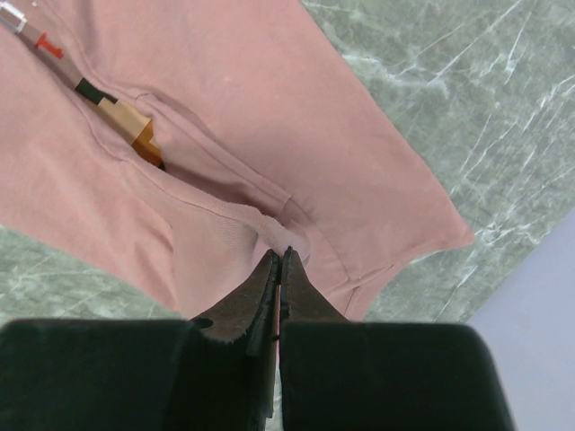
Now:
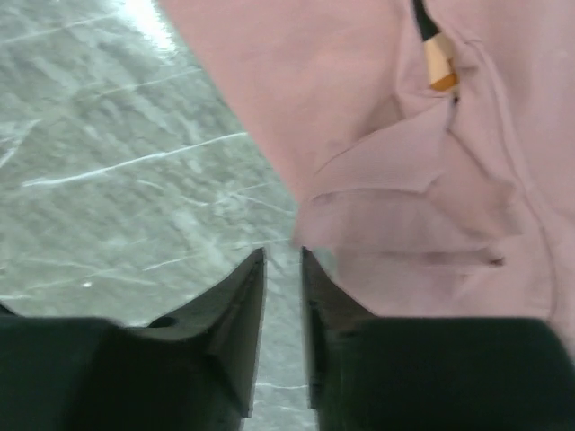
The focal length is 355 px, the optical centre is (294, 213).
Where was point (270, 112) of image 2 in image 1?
[12, 202]
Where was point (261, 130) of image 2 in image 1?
[14, 218]
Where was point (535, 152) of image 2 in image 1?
[249, 151]
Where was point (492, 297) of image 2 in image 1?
hidden
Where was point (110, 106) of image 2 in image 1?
out of view
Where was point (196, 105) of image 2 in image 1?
out of view
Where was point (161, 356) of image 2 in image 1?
on the gripper
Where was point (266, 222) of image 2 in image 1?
[69, 286]
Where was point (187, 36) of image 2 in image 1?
out of view
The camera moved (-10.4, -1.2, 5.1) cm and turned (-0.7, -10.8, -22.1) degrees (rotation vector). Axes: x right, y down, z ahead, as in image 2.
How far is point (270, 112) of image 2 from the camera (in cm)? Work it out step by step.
Same point in image 1: (12, 202)
Lens distortion: small
Without the rotation = (12, 202) rotated by (0.7, 10.8, 22.1) degrees = (128, 117)
Disparity in x = 128 - 270 = -142 px
Pixels from centre = 128 - 294 = -166 px
Depth = (focal length · move right - pixels from centre · move ahead) / disparity = (355 · (-10.4) - (-166) · 5.1) / (-142) = (-3692 - (-846.6)) / (-142) = -2845.4 / (-142) = 20.0 cm
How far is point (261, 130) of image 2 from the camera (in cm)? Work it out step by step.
Same point in image 1: (14, 218)
Lens distortion: small
Without the rotation = (14, 218) rotated by (0.7, 10.8, 22.1) degrees = (125, 131)
Disparity in x = 125 - 261 = -136 px
Pixels from centre = 125 - 294 = -169 px
Depth = (focal length · move right - pixels from centre · move ahead) / disparity = (355 · (-10.4) - (-169) · 5.1) / (-136) = (-3692 - (-861.9)) / (-136) = -2830.1 / (-136) = 20.8 cm
